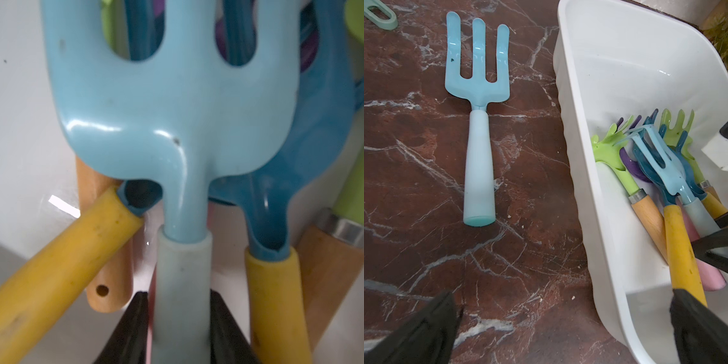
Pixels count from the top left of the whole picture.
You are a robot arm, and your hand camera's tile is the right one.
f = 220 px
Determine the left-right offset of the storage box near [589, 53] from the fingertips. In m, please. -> right 0.038 m
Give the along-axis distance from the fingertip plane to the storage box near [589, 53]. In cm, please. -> about 28.4 cm
